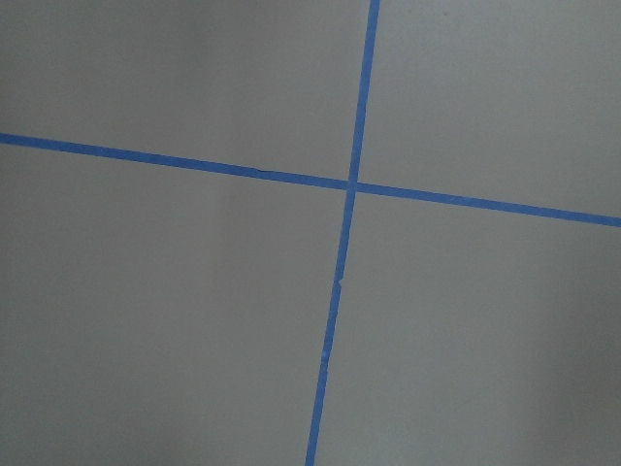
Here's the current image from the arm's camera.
What depth would a depth sensor at the camera report for the spot at pixel x=62, y=436? -> around 48 cm
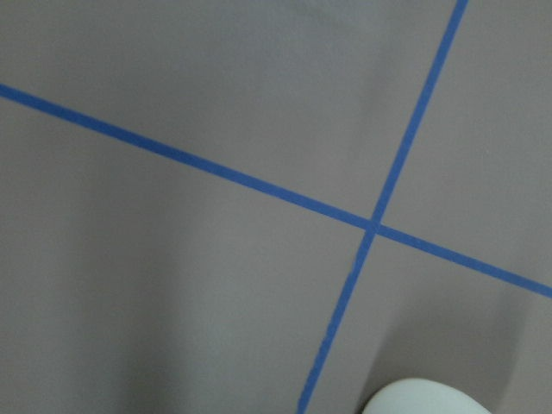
What depth would a depth sensor at the camera report for the spot at pixel x=102, y=38? -> around 32 cm
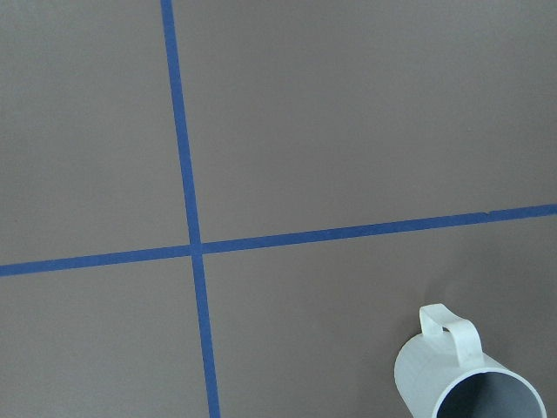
What depth would a depth sensor at the camera report for the spot at pixel x=398, y=308? -> around 37 cm
